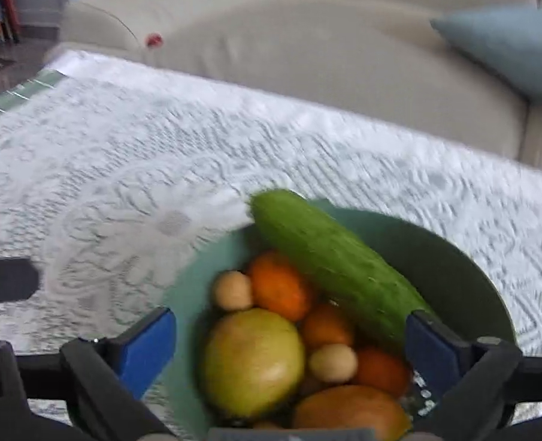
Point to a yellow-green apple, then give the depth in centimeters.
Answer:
(253,360), 24.0 centimeters

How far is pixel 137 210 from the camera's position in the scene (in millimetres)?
435

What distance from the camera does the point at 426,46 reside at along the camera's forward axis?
73.5 cm

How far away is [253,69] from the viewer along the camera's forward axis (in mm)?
703

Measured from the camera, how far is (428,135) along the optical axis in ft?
1.805

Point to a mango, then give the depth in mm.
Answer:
(349,411), 214 mm

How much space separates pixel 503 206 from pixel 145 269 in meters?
0.356

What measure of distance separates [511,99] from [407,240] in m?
0.499

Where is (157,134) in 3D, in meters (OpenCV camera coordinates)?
(-0.144, -0.108, 0.549)

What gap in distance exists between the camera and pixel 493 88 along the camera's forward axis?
25.20 inches

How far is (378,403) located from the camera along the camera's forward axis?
0.216 m

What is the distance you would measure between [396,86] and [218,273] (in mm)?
472

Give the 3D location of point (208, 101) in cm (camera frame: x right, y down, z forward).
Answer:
(-8.9, -16.6, 61.2)

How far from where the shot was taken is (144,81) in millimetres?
686

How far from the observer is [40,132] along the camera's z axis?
573 mm

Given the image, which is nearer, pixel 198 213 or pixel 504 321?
pixel 504 321

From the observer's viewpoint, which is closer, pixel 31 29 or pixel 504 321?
pixel 504 321

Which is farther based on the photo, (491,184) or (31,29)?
(31,29)

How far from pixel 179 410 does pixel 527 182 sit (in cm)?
44.1
